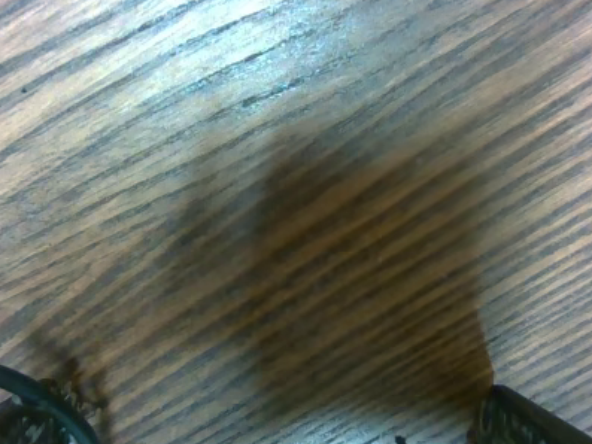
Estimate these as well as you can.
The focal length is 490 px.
Input: The surface at 236,40 to the surface at 0,161, how far? Use a full sentence.
Output: A straight line from the surface at 236,40 to the surface at 0,161 would be 5.1 cm long.
Input: distance between the surface at 431,82 and the surface at 263,172? Use a full sentence.
Output: The Euclidean distance from the surface at 431,82 to the surface at 263,172 measures 3.5 cm.
Input: How far off is the surface at 176,292 from the surface at 61,0? Use a full sentence.
Output: The distance separating the surface at 61,0 and the surface at 176,292 is roughly 5.8 cm.
Input: does the surface at 431,82 sit further than 20 cm away from the lens
Output: No
Input: Work out how far the surface at 61,0 is from the camera's viewpoint. Tell me briefly.
Output: The surface at 61,0 is at a depth of 8.7 cm.
